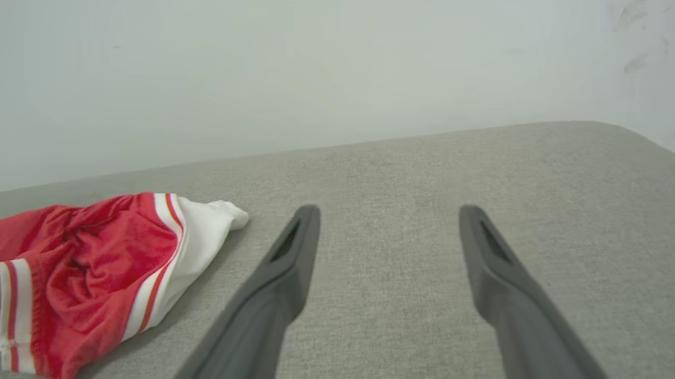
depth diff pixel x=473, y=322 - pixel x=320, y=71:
-15.6 inches
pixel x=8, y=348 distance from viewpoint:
9.2 inches
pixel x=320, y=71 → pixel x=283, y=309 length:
22.2 inches
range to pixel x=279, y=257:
3.6 inches
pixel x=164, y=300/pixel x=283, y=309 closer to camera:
pixel x=283, y=309
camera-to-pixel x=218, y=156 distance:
27.6 inches
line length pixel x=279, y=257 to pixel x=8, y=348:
9.8 inches
